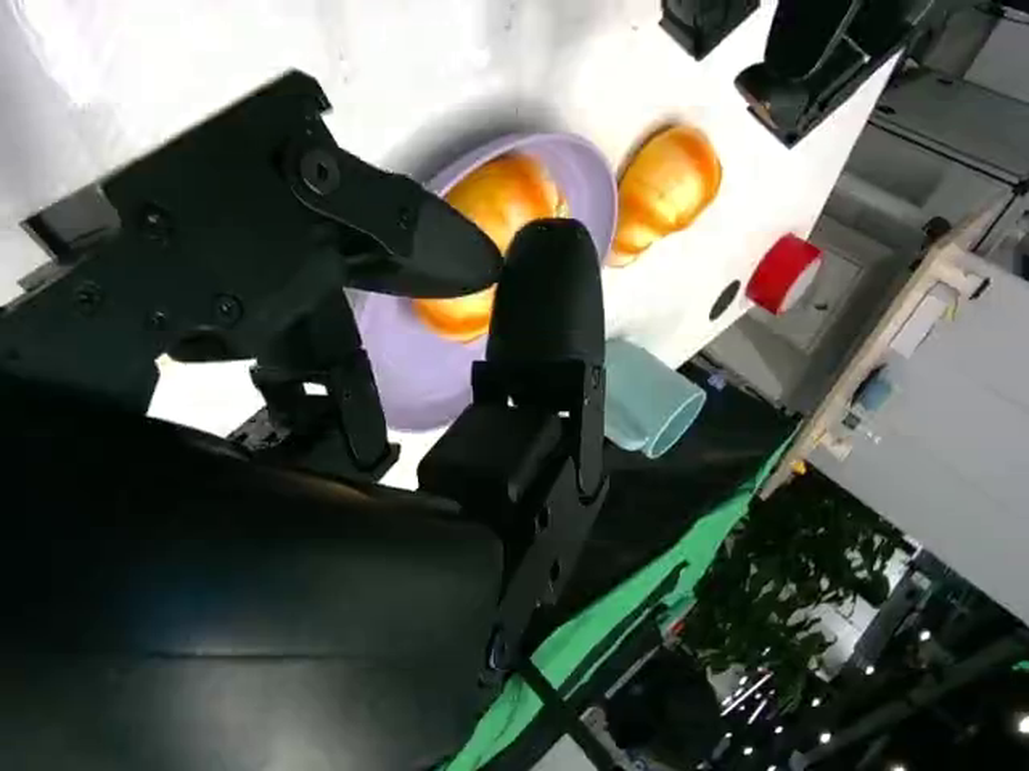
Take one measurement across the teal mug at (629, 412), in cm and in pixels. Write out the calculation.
Real size ≈ 8.3 cm
Endpoints: (610, 441), (662, 364)
Apparent size = √((662 − 610)² + (441 − 364)²) = 93 px
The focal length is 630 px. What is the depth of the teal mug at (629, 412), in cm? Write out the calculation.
Depth = focal length × real size / apparent size = 630 × 8.3 / 93 = 56.2 cm
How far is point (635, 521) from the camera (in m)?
1.058
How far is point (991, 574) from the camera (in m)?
2.500
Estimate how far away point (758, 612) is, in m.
3.571
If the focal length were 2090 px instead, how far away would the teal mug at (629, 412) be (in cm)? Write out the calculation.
Depth = focal length × real size / apparent size = 2090 × 8.3 / 93 = 186.5 cm
